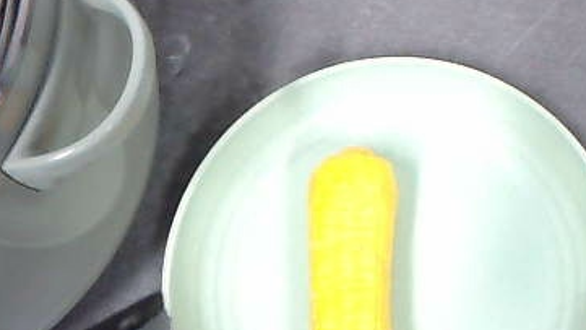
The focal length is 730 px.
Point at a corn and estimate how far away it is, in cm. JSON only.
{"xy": [353, 195], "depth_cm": 31.3}
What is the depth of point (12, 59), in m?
0.23
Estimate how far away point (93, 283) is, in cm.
32.3
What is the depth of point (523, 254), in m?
0.34
